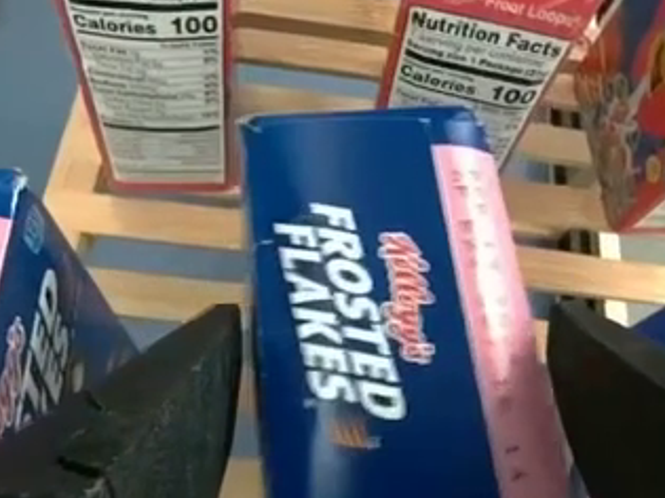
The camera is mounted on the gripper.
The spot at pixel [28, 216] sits 4 inches from the camera.
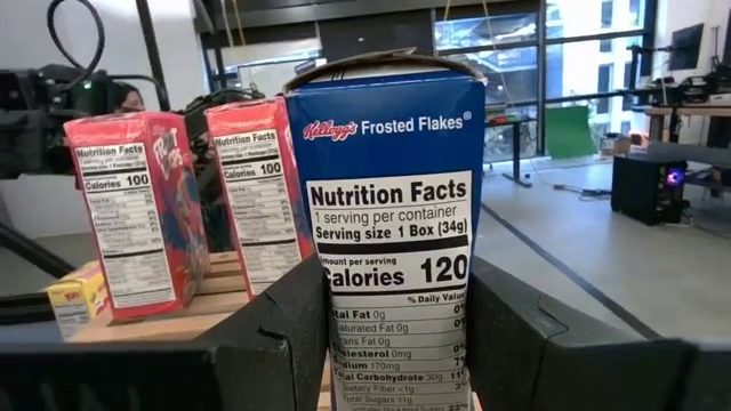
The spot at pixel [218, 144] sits 8 inches from the camera.
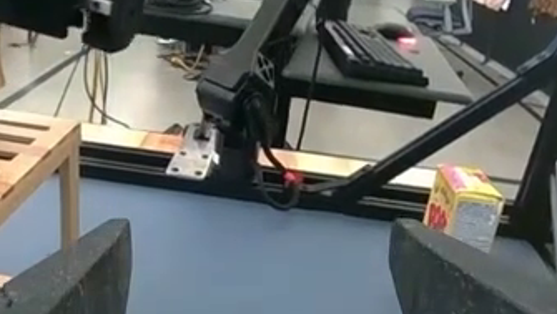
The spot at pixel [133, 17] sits 15 inches from the camera.
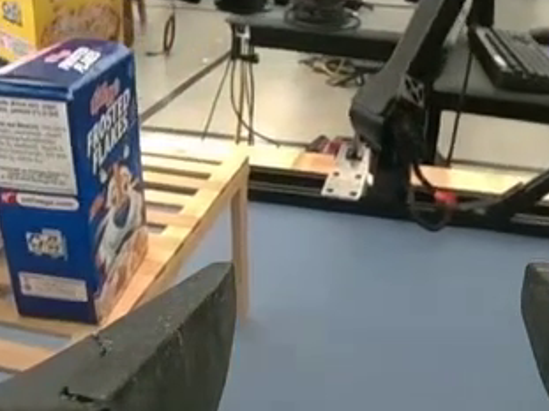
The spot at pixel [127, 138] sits 12 inches from the camera.
